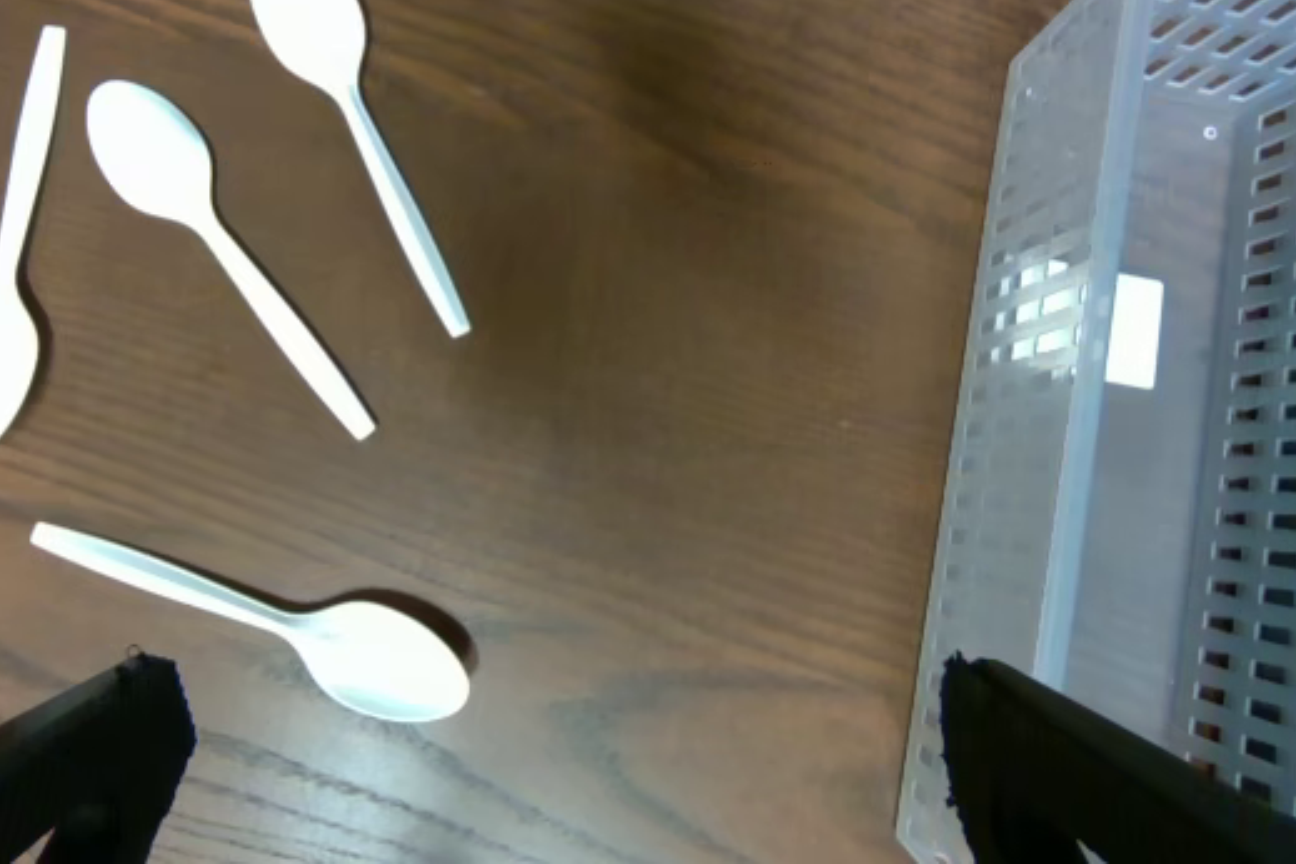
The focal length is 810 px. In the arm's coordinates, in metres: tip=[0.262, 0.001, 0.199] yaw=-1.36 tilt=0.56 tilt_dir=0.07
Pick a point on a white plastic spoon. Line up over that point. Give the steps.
White plastic spoon: pixel (146, 141)
Where the gripper would land: (504, 559)
Error right in the image ~ -0.136 m
Error up in the image ~ 0.154 m
Image right, in the arm's axes = (cos(yaw), sin(yaw)) = (cos(-1.36), sin(-1.36)) = (0.209, -0.978)
Image up, in the arm's axes = (-sin(yaw), cos(yaw)) = (0.978, 0.209)
Move = error right * image right + error up * image up = -0.136 * (0.209, -0.978) + 0.154 * (0.978, 0.209) = (0.122, 0.165) m
Goal = tip + move = (0.262, 0.001) + (0.122, 0.165) = (0.384, 0.166) m
Distance to move = sqrt(0.122**2 + 0.165**2) = 0.205 m
Lined up to begin with (within 0.02 m)? 0.205 >= 0.02, so no
